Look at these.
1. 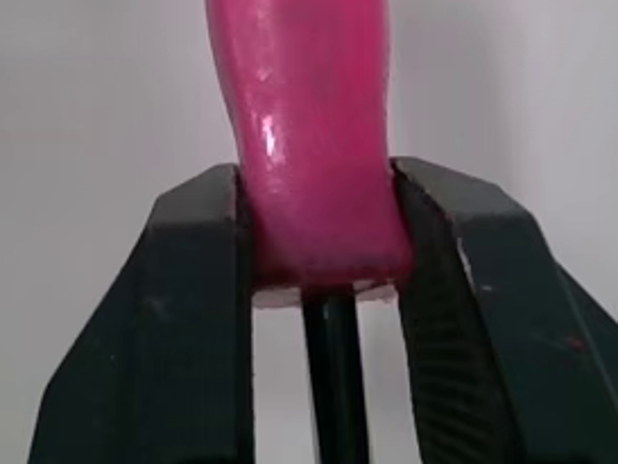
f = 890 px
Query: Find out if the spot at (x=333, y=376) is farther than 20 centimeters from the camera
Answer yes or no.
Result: no
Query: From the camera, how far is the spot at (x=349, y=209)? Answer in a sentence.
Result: The range from the camera to the spot at (x=349, y=209) is 8.8 centimeters.
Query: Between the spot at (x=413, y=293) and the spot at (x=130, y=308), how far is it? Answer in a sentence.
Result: Between the spot at (x=130, y=308) and the spot at (x=413, y=293), the distance is 3.1 centimeters.
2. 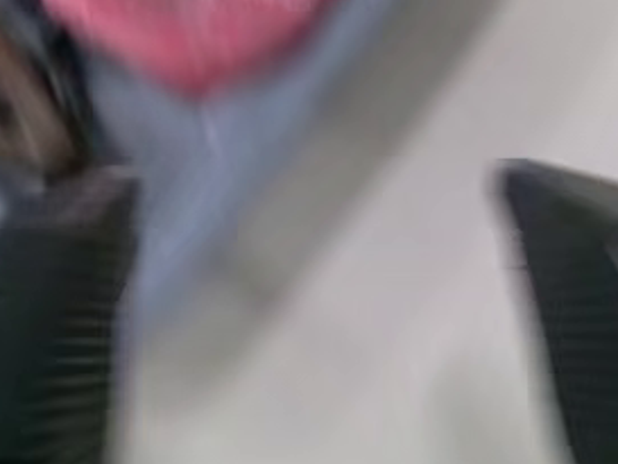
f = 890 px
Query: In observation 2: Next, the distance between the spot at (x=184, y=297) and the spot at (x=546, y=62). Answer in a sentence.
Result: The spot at (x=184, y=297) and the spot at (x=546, y=62) sit about 7.7 centimeters from each other.
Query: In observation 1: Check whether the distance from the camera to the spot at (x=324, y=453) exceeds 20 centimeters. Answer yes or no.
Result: no
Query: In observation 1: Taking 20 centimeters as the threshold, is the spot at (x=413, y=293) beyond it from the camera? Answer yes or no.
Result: no
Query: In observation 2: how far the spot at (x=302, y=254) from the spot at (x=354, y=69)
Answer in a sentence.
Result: In the real scene, the spot at (x=302, y=254) and the spot at (x=354, y=69) are separated by 3.5 centimeters, point to point.
